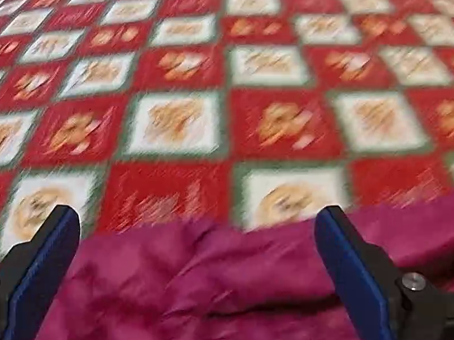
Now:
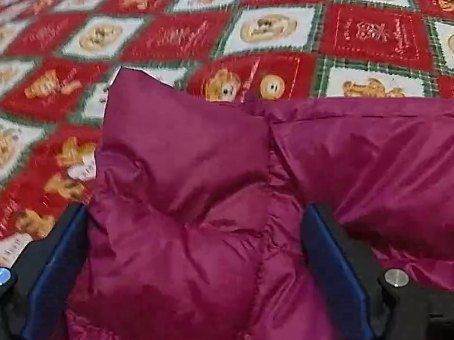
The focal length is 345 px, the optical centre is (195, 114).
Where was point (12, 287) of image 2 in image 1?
on the gripper
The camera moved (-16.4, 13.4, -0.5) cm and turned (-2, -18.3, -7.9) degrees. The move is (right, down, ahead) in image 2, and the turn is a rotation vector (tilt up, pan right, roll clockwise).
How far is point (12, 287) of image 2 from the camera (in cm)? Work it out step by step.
Match in image 1: it moves with the camera, so can't triangulate
Depth by eye ~ 6.4 cm
